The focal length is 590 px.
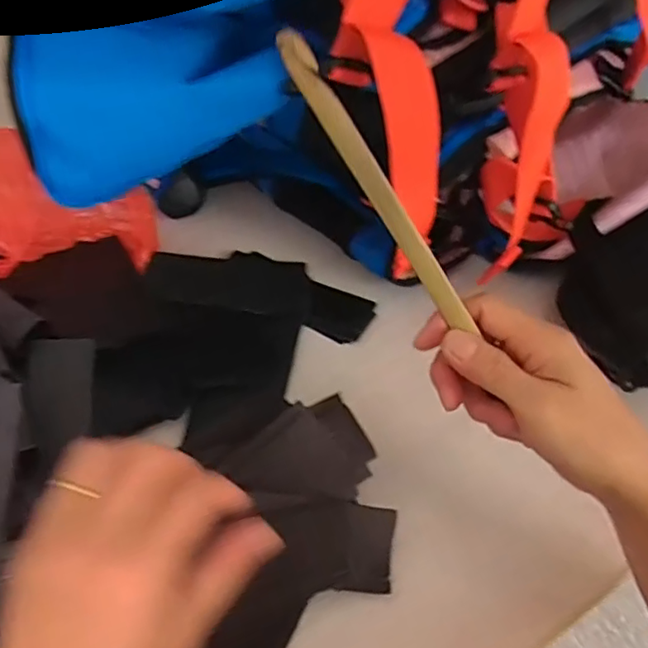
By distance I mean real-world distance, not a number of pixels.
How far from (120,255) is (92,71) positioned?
0.602ft

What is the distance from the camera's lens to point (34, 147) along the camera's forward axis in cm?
44.1

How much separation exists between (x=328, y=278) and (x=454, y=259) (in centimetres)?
12.5

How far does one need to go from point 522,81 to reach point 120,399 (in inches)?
15.67

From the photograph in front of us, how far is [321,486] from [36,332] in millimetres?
246

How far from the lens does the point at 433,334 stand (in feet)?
1.067

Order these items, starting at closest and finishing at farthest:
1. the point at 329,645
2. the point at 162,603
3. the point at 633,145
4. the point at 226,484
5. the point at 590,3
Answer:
the point at 162,603
the point at 226,484
the point at 329,645
the point at 590,3
the point at 633,145

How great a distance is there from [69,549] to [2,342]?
26.0 cm

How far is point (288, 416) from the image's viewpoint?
39.1 centimetres

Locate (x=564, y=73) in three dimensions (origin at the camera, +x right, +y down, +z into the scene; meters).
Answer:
(0.173, -0.180, 0.421)

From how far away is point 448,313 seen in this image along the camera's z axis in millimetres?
321

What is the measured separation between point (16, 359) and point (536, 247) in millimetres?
475

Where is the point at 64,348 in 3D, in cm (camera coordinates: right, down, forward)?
(-20.0, 1.9, 45.0)

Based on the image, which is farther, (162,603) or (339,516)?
(339,516)

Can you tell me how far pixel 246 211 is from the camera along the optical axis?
0.629 m

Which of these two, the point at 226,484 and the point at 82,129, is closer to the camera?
the point at 226,484

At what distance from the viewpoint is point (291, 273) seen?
577 mm

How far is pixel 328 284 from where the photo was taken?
0.570 metres

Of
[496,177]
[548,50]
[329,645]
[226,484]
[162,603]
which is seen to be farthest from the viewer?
[496,177]

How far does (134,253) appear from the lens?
22.22 inches

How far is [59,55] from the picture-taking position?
421mm

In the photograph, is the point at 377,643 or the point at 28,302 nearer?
the point at 377,643

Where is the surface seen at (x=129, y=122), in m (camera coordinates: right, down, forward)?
(-0.149, -0.154, 0.447)
